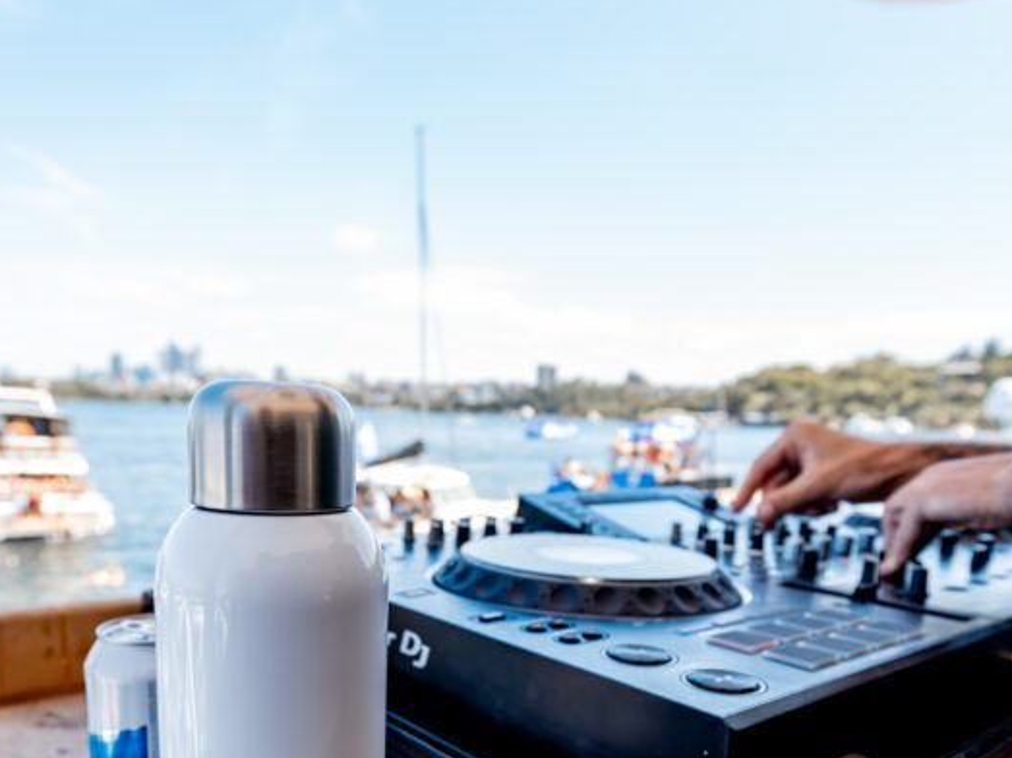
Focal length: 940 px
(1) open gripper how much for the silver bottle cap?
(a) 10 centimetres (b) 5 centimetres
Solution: (b) 5 centimetres
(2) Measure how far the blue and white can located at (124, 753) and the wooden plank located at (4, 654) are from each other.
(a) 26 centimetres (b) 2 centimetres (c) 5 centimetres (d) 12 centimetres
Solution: (a) 26 centimetres
